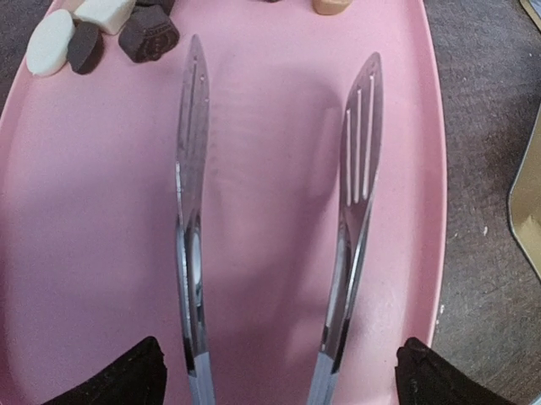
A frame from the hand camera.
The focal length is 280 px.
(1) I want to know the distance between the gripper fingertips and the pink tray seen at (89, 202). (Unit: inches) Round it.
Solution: 4 in
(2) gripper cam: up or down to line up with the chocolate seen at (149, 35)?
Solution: up
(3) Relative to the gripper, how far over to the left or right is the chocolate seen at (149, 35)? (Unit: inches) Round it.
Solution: 2 in left
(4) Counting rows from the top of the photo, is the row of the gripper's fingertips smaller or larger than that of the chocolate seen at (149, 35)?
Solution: larger
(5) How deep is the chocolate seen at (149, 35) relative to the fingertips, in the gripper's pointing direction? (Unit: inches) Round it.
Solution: 2 in
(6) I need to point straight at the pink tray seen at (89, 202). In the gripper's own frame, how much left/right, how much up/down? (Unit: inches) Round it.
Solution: 3 in left / 2 in up
